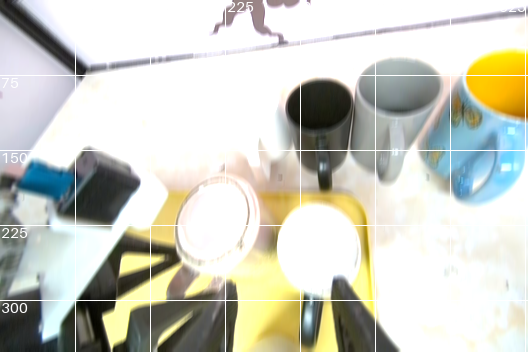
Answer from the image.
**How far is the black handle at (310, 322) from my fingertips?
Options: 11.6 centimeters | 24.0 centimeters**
11.6 centimeters

